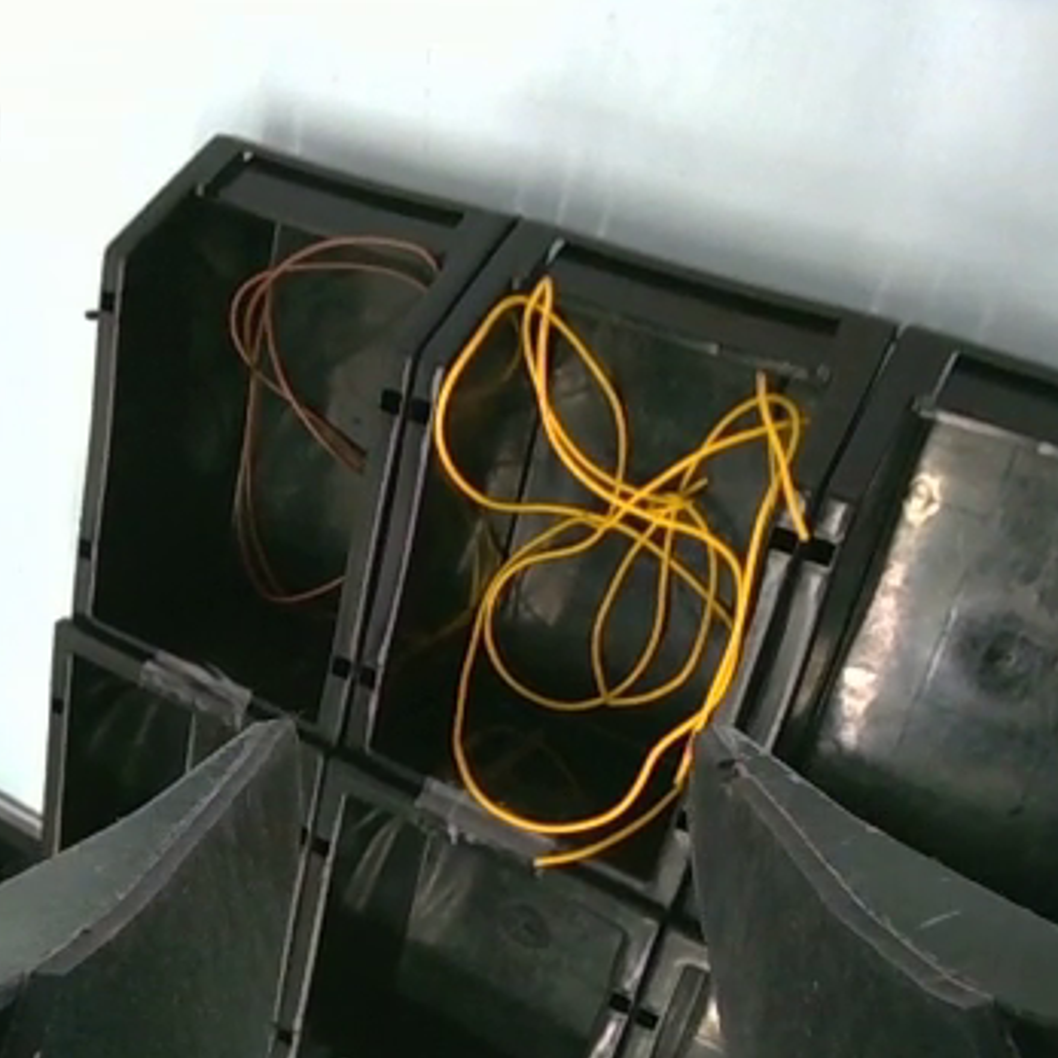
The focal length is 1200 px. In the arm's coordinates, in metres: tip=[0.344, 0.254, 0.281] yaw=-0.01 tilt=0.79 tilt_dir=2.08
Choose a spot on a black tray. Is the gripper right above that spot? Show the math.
Black tray: pixel (166, 583)
Going straight down, the gripper lands at: (820, 532)
Offset right in the image: about -0.259 m
Offset up in the image: about -0.043 m
Image right, in the arm's axes = (cos(yaw), sin(yaw)) = (cos(-0.01), sin(-0.01)) = (1.000, -0.010)
Image up, in the arm's axes = (-sin(yaw), cos(yaw)) = (0.010, 1.000)
Move = offset right * image right + offset up * image up = -0.259 * (1.000, -0.010) + (-0.043) * (0.010, 1.000) = (-0.259, -0.040) m
New position = tip + move = (0.344, 0.254) + (-0.259, -0.040) = (0.085, 0.214) m
Length of the move = sqrt((-0.259)^2 + (-0.040)^2) = 0.262 m
Lined up (within 0.02 m)? 0.262 >= 0.02, so no
